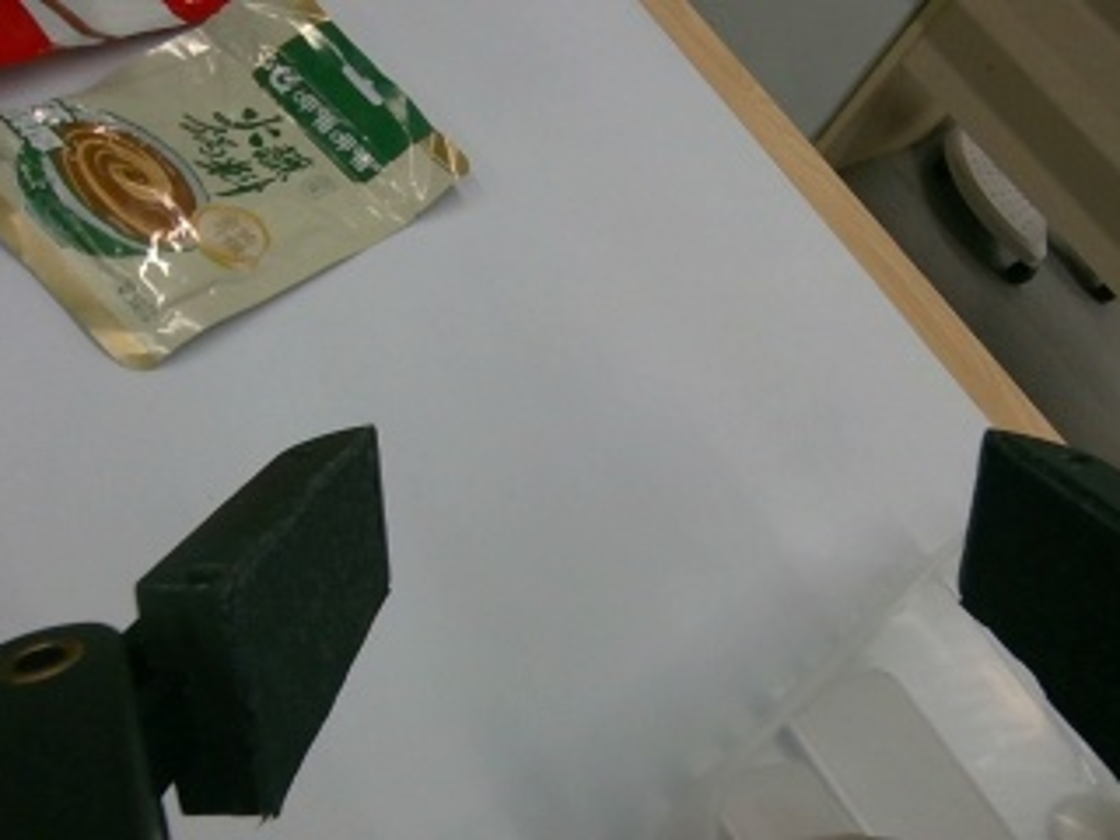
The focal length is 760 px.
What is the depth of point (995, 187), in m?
1.774
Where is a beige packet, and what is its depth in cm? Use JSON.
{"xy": [183, 159], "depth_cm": 30.0}
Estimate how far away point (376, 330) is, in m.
0.316
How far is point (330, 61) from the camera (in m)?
0.354
